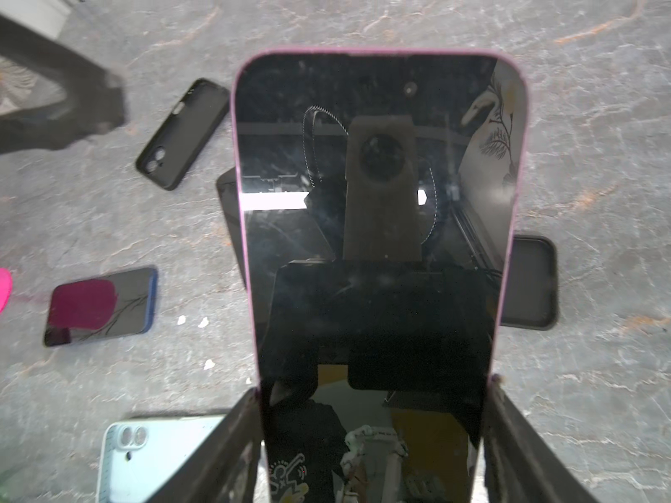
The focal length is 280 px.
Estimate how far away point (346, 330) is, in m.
0.082
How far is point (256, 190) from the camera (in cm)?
7.5
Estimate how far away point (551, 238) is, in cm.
25.1
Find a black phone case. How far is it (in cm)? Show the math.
Position in the image: (181, 137)
Opposite edges: (151, 180), (216, 84)
Span in pixels = √((216 − 151)² + (180 − 84)²) = 116 px
Actual span ≈ 14.9 cm
Distance = focal length × actual span ÷ span in pixels = 280 × 14.9 ÷ 116 = 36.0 cm
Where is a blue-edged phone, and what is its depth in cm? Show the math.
Position in the image: (105, 306)
Opposite edges: (95, 277), (105, 337)
Span in pixels = √((105 − 95)² + (337 − 277)²) = 61 px
Actual span ≈ 7.4 cm
Distance = focal length × actual span ÷ span in pixels = 280 × 7.4 ÷ 61 = 34.0 cm
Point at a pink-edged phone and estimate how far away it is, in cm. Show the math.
Position in the image: (379, 140)
Opposite edges: (246, 276), (505, 276)
Span in pixels = 505 − 246 = 259 px
Actual span ≈ 7.2 cm
Distance = focal length × actual span ÷ span in pixels = 280 × 7.2 ÷ 259 = 7.8 cm
